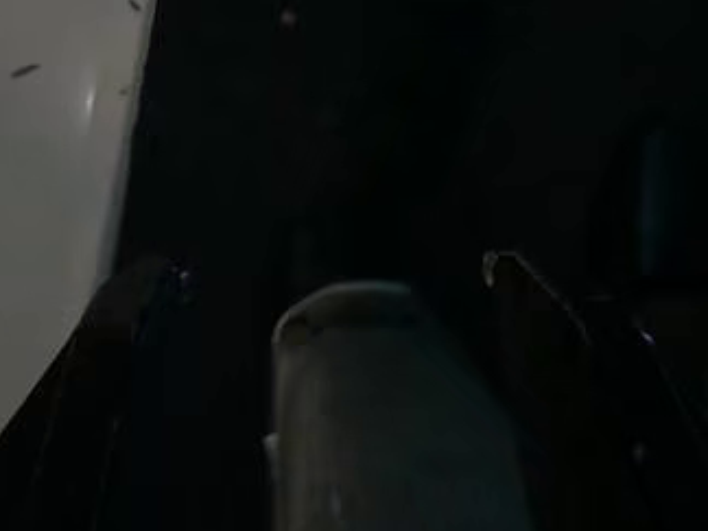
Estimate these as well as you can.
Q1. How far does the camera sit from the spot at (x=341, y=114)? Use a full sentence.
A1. From the viewpoint of this photo, the spot at (x=341, y=114) is 62.5 cm away.

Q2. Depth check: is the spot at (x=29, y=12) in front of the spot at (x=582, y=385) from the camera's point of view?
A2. No.

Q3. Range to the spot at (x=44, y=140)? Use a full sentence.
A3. Seen from the camera, the spot at (x=44, y=140) lies at a depth of 60.8 cm.

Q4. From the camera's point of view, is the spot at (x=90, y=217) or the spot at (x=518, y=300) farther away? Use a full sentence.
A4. Of the spot at (x=518, y=300) and the spot at (x=90, y=217), the camera is farther from the spot at (x=90, y=217).

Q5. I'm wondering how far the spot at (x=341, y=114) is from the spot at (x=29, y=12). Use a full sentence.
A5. The actual distance between the spot at (x=29, y=12) and the spot at (x=341, y=114) is close to 22.8 cm.

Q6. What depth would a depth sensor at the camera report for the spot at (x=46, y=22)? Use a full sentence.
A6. Along the camera's viewing axis, the spot at (x=46, y=22) is 58.9 cm out.

